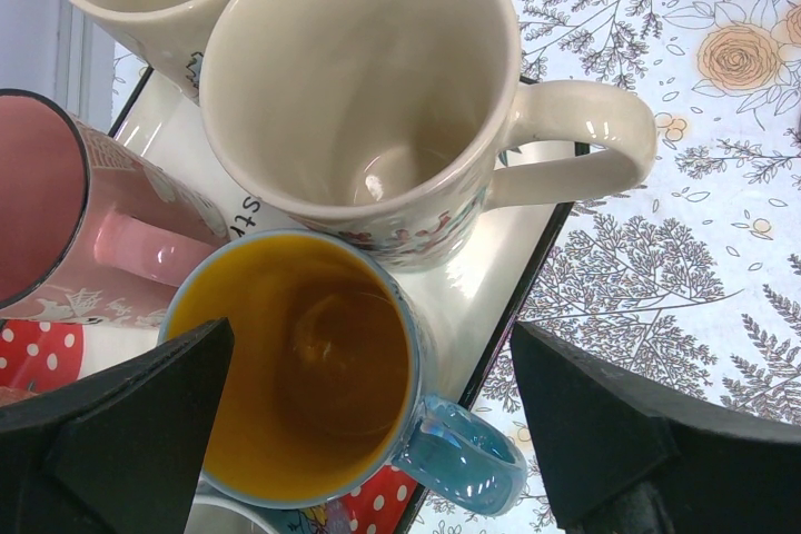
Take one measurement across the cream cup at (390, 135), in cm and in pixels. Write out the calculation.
True span ≈ 13.2 cm
Edges: (207, 135), (655, 135)
Apparent span = 655 − 207 = 448 px
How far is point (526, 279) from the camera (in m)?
0.236
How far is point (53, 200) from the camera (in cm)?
21.5
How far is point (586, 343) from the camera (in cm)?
24.1
